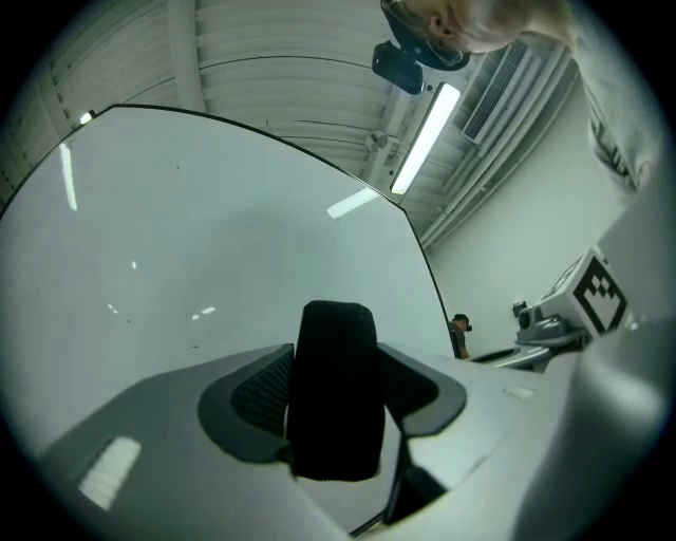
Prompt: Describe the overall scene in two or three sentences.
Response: A fisheye view looks up past a gripper with dark fingertips, with a black object between them, toward a large glossy white board. A person wearing a cap and glasses leans in at the upper right, and another person is partly visible in the background. Above is a white corrugated ceiling with pipes and a bright rectangular light, and a box with a black-and-white marker sits at the right.

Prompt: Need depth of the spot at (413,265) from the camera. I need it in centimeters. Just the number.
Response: 47.0

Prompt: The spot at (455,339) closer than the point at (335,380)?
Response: No.

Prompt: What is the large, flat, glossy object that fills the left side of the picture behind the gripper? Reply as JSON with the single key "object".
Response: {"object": "whiteboard"}

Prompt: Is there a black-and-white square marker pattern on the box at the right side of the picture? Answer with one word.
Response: Yes

